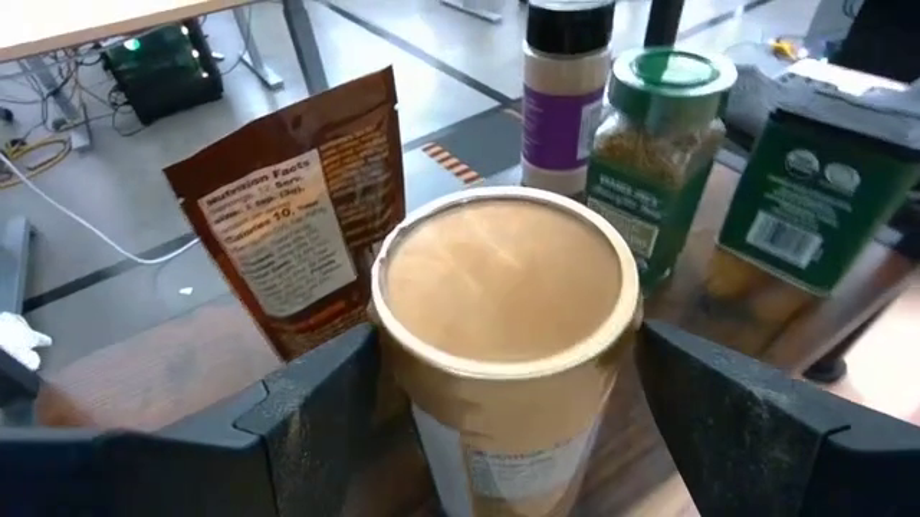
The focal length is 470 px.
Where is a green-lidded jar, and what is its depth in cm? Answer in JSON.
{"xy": [661, 151], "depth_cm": 18.6}
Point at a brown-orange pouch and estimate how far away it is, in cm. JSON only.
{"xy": [301, 216], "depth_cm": 16.2}
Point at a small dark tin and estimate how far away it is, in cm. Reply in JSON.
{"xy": [820, 194], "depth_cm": 20.7}
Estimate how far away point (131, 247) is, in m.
1.759
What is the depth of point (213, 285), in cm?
158.4
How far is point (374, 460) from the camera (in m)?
0.187
